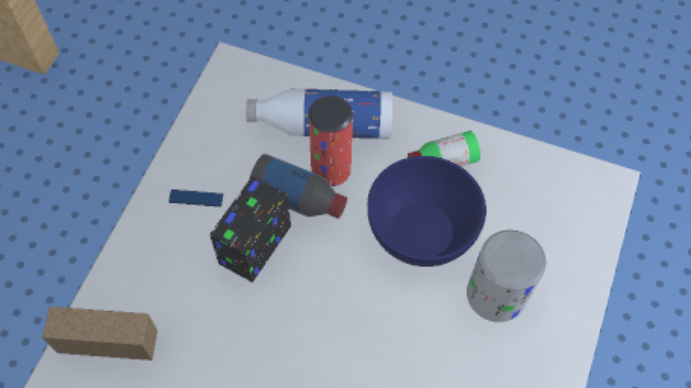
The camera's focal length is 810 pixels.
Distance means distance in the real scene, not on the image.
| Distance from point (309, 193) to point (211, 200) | 14.0 cm |
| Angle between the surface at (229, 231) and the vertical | 90 deg |
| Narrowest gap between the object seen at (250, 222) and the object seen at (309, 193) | 0.7 cm |
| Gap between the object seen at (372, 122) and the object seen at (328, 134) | 1.2 cm |
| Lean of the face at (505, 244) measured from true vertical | 90 deg |
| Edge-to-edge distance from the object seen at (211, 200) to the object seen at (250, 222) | 4.3 cm |
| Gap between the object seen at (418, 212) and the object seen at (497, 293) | 1.6 cm |
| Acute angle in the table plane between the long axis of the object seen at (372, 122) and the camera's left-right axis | 2 deg |
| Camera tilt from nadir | 30 deg |
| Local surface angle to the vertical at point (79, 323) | 90 deg |
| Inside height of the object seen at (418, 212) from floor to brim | 6.4 cm |
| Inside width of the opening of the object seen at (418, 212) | 13.6 cm |
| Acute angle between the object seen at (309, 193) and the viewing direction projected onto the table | 67 deg |
